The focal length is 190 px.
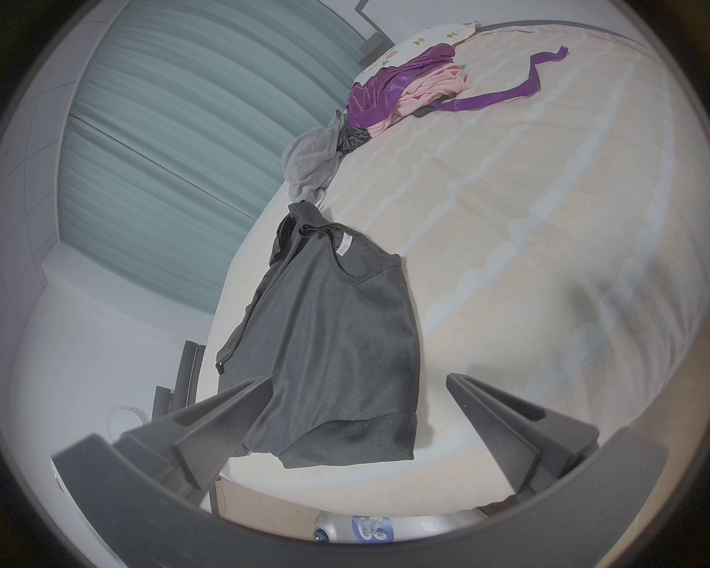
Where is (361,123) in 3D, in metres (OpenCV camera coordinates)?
(0.015, -0.363, 0.355)

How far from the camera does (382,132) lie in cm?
35.0

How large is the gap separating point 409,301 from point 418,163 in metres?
0.19

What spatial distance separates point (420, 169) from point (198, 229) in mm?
2021

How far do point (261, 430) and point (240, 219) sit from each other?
1781 millimetres

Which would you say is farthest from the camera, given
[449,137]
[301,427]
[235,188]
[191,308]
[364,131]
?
[191,308]

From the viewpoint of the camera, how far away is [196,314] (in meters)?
2.12

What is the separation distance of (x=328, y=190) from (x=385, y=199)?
0.22 m

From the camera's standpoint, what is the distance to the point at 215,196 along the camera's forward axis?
51.96 inches

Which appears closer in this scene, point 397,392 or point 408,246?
point 397,392

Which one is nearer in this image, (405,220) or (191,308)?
(405,220)

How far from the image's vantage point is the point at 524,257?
10.0 centimetres

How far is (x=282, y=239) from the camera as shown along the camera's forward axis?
35.3cm

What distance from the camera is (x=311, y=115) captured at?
110.3cm

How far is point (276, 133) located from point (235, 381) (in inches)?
61.97

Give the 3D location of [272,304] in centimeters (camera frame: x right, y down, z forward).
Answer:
(-15.8, 3.9, 35.3)

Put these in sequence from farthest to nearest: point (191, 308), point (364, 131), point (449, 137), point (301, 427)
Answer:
point (191, 308), point (364, 131), point (449, 137), point (301, 427)

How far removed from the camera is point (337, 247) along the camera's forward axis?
10.63 inches

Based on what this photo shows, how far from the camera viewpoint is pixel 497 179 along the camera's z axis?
0.432ft

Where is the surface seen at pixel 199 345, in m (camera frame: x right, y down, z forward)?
(-1.956, 0.770, 1.943)

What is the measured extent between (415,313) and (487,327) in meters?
0.06

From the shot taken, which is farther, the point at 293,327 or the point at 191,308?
the point at 191,308

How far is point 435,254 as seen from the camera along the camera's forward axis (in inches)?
6.04
